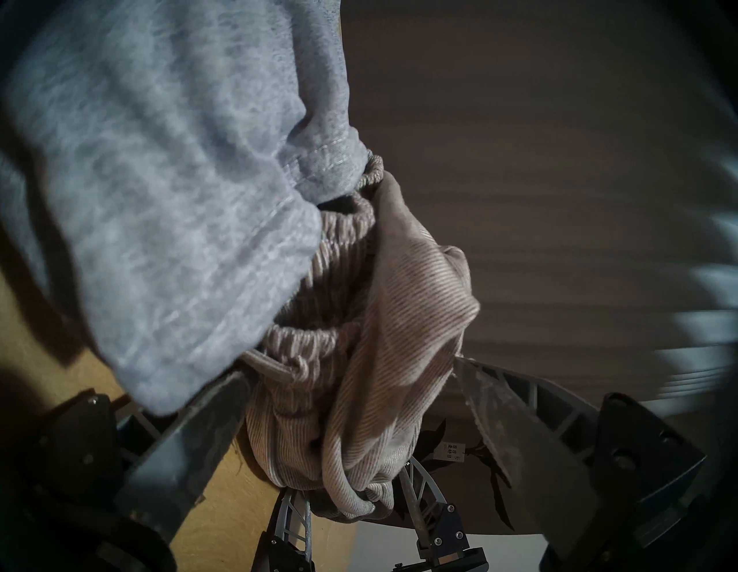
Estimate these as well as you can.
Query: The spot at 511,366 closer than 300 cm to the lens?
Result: yes
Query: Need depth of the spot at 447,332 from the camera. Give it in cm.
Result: 8.2
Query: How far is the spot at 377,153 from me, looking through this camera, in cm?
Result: 77.3
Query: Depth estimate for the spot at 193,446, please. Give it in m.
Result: 0.067
